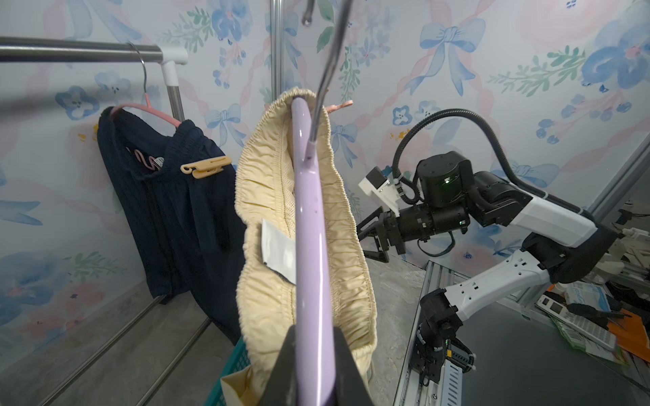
I need to know if point (372, 67) is closer than 200 cm to the camera.
A: No
B: Yes
B
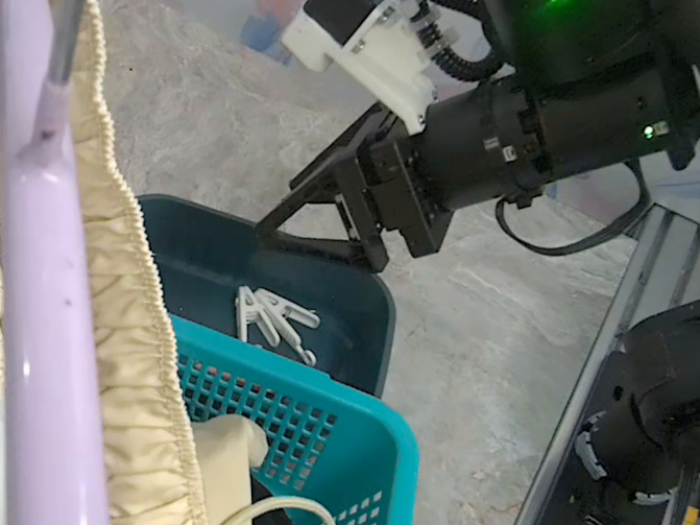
I need to know if point (645, 67) is closer than 15 cm to the camera.
A: Yes
B: No
B
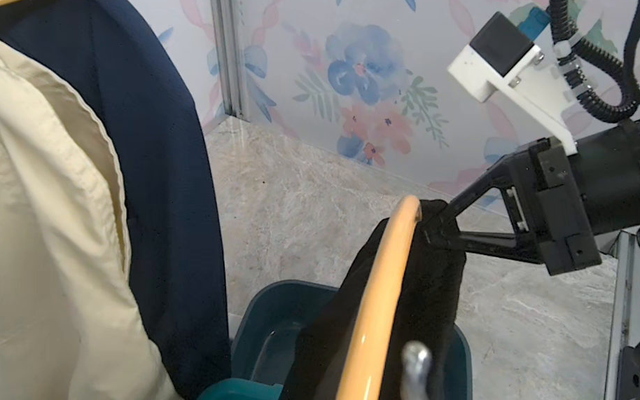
I need to know if point (227, 61) is closer than 47 cm to the camera.
A: No
B: Yes
A
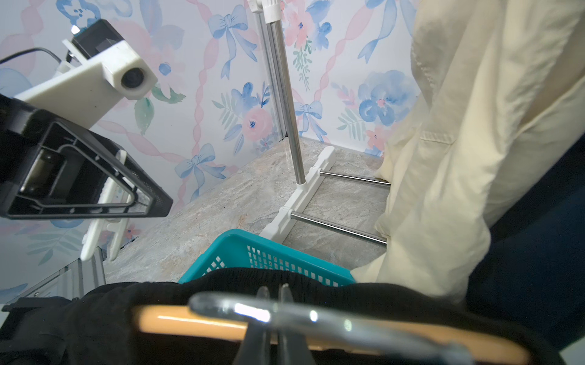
I need to know if point (454, 72) is closer than 6 cm to the camera.
A: Yes
B: No
B
